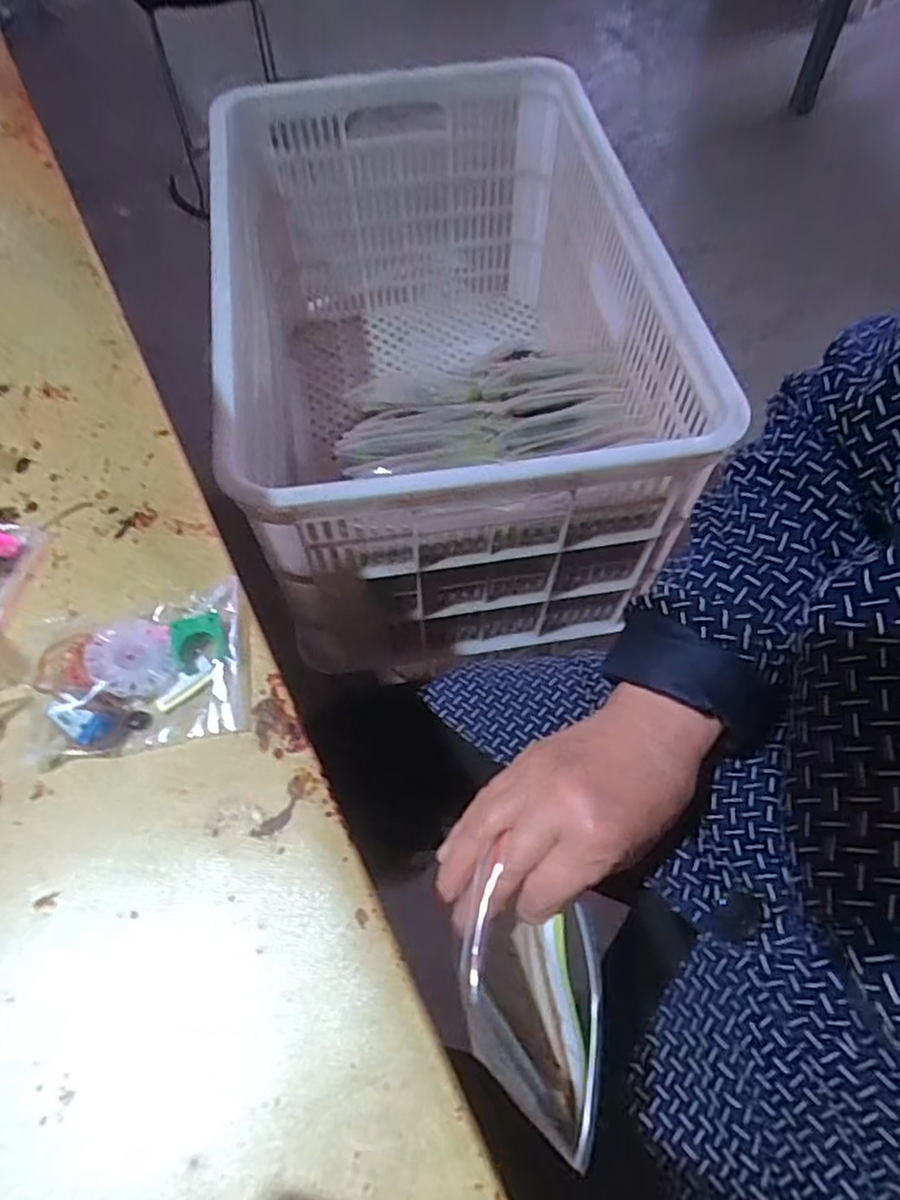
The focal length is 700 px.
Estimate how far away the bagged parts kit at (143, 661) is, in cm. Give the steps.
Edges: (35, 693), (249, 653)
True size ≈ 10.4 cm
Apparent size = √((249 − 35)² + (693 − 653)²) = 218 px
Depth = focal length × true size / apparent size = 700 × 10.4 / 218 = 33.4 cm
